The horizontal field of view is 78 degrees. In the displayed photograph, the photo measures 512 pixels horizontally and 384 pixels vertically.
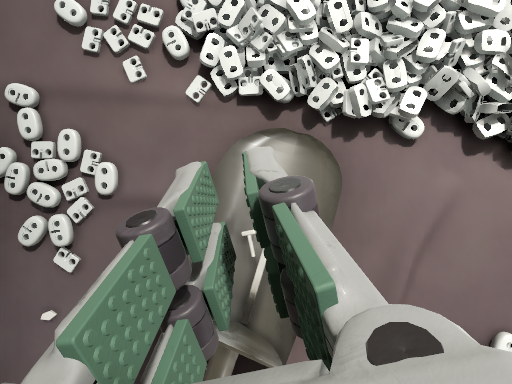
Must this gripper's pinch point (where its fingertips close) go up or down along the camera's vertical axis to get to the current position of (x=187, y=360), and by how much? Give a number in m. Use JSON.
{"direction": "down", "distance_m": 0.034}

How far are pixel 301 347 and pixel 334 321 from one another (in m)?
0.180

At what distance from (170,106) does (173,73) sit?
0.073 ft

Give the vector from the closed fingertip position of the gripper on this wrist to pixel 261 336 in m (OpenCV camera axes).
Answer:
(0.011, 0.076, 0.070)

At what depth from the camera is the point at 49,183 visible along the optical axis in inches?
8.60

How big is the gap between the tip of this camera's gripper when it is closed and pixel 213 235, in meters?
0.014

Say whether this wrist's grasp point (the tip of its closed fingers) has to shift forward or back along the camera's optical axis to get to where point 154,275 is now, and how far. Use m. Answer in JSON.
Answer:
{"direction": "back", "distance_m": 0.048}

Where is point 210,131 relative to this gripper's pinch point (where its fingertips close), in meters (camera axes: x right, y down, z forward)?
(-0.023, -0.054, 0.083)

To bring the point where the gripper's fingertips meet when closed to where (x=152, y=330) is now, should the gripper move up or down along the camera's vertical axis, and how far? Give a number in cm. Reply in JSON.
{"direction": "down", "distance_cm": 1.9}

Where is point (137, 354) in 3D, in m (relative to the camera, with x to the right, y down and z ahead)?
(-0.025, 0.035, 0.068)

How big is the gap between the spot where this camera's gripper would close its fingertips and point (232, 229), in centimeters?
7.7

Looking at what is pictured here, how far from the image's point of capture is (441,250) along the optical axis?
203 mm

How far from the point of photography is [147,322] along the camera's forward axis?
0.074 metres

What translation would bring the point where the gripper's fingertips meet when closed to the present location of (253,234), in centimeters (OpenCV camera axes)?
(0.6, 1.3, 7.1)

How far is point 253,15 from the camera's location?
0.627ft

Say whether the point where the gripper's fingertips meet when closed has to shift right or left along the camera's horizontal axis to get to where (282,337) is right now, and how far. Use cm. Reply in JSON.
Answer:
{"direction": "right", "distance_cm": 2.3}

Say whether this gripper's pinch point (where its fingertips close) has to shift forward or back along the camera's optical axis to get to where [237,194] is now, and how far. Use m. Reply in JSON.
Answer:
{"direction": "forward", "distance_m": 0.075}

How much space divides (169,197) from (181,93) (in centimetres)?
12.9

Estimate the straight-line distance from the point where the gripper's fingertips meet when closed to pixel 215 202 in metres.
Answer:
0.015

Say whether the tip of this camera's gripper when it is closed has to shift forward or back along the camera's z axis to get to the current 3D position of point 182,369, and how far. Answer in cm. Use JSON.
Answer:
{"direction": "back", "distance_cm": 4.2}
